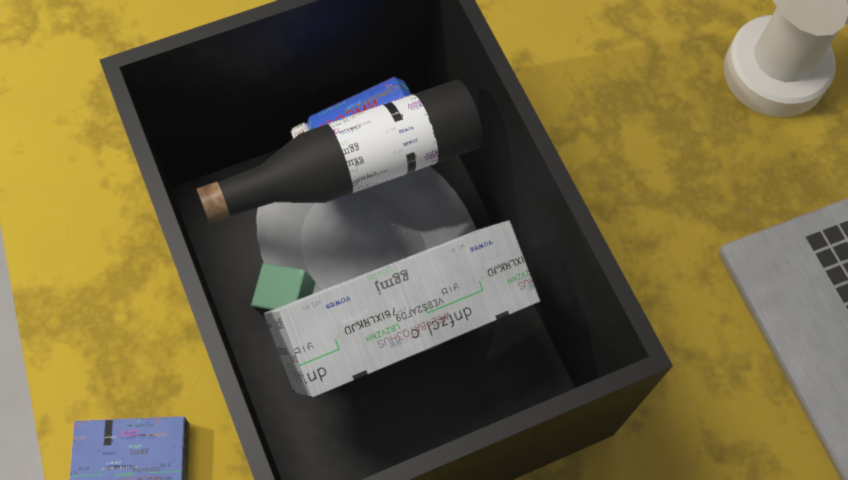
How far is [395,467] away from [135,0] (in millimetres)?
644

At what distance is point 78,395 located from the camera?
37.70 inches

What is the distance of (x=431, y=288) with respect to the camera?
812mm

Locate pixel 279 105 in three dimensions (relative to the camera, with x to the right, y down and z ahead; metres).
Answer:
(-0.134, -0.125, 0.988)

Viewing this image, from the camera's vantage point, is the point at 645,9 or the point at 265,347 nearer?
the point at 265,347

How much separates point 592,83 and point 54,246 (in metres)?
0.56

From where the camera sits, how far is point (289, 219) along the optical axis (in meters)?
0.95

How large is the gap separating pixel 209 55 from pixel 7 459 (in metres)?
1.16

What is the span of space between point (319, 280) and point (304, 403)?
0.11 metres

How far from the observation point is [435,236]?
39.97 inches

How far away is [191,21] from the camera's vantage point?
3.672 feet

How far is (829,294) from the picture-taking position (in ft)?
3.30

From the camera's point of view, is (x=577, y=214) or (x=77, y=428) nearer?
(x=577, y=214)

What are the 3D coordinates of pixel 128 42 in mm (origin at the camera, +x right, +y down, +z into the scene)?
(-308, -206, 1107)

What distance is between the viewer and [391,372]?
0.97m

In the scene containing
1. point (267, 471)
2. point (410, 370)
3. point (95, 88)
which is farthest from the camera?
point (95, 88)

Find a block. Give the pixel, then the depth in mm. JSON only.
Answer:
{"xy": [280, 287], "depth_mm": 859}

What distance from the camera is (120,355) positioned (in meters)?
0.97
